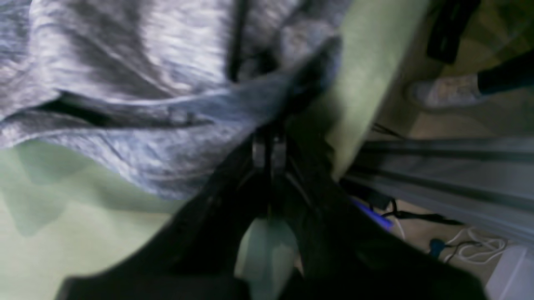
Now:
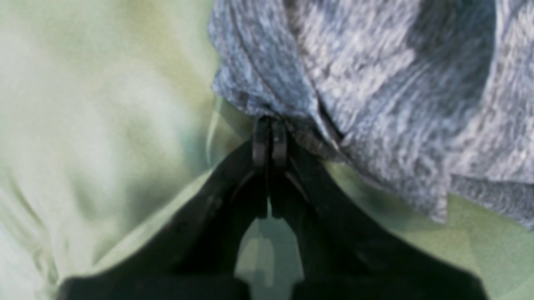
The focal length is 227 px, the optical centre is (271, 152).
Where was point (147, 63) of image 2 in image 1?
out of view
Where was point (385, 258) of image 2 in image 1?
on the gripper
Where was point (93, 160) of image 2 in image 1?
out of view
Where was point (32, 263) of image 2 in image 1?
out of view
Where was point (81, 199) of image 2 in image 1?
out of view
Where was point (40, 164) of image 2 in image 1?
out of view
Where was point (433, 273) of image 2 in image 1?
on the gripper
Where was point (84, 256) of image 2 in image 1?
out of view
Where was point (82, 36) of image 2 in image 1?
out of view
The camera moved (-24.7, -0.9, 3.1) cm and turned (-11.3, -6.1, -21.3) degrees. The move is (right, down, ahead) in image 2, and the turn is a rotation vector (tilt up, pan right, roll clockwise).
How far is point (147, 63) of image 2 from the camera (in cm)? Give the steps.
Same point in image 1: out of view, so can't triangulate
Estimated depth: about 11.3 cm
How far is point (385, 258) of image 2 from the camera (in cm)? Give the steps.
Same point in image 1: it moves with the camera, so can't triangulate
Estimated depth: about 5.0 cm
